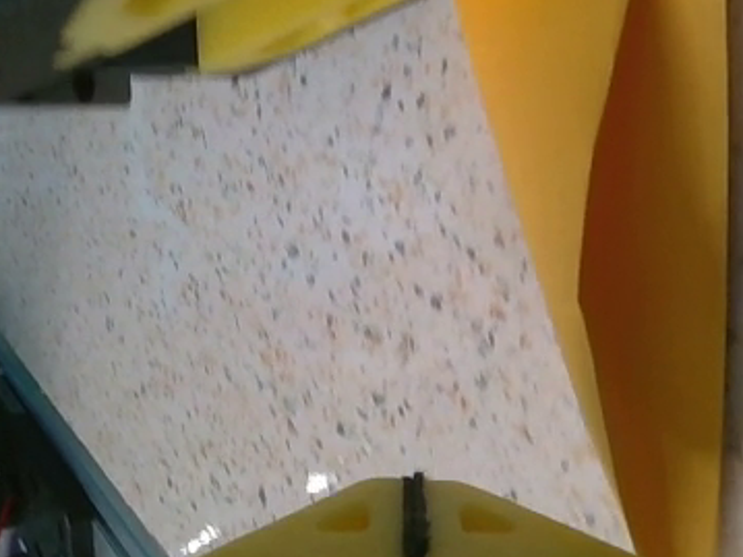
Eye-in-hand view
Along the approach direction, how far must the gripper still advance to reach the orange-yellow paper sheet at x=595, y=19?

Roughly 0.040 metres.

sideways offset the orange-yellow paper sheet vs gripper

Probably 0.023 metres right.

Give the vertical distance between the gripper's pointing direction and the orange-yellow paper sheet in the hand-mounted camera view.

Offset is 0.049 metres up.

